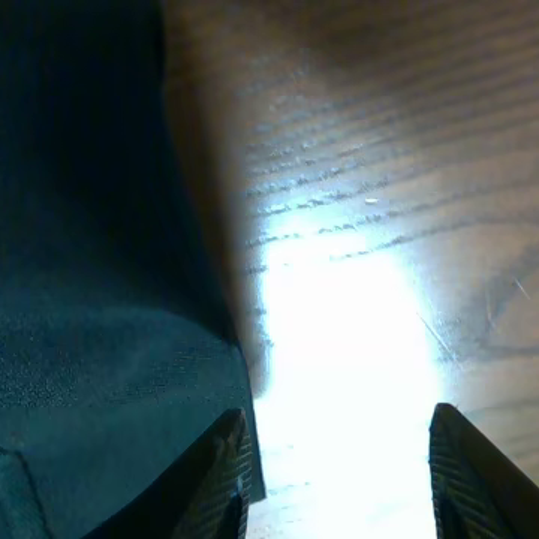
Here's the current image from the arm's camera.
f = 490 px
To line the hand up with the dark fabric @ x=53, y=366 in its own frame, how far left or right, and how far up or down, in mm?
It's 94 mm left and 24 mm down in the gripper's frame.
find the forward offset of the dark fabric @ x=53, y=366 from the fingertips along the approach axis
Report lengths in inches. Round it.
Roughly 2 in ahead of the tips.
